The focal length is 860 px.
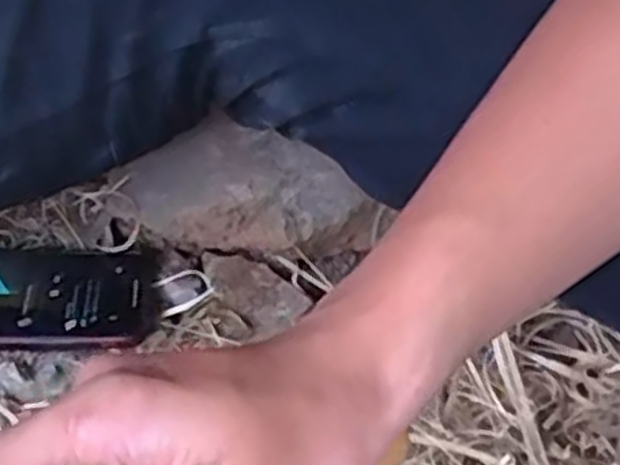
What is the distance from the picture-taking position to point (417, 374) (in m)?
0.266

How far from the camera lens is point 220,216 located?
526 mm

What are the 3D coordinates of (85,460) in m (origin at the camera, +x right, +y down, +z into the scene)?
(-0.061, 0.062, 0.226)

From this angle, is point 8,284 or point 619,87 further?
point 8,284

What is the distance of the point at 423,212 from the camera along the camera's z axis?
0.987 feet

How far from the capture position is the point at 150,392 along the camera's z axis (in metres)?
0.233

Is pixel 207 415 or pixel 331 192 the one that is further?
pixel 331 192

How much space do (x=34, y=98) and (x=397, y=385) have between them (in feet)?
0.825

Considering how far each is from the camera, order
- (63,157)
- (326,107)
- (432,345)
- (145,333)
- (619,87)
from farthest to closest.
(145,333), (63,157), (326,107), (619,87), (432,345)

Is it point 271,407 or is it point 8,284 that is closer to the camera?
point 271,407

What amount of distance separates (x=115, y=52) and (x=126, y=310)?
0.586ft

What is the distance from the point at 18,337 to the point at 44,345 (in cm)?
1.6

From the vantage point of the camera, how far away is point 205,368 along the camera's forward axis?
24.8 cm

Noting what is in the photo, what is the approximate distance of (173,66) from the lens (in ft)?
1.305

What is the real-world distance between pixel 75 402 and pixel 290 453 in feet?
0.201

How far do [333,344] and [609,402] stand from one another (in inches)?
11.77

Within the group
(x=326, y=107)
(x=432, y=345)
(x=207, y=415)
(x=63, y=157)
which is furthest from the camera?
(x=63, y=157)

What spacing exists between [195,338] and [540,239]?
10.90 inches

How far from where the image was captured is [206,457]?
0.228m

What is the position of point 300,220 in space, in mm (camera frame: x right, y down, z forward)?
(-6, -7, 537)

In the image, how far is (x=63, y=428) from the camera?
226 mm

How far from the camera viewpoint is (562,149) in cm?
29.6

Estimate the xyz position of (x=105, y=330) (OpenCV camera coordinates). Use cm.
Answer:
(-12.3, 5.9, 50.5)
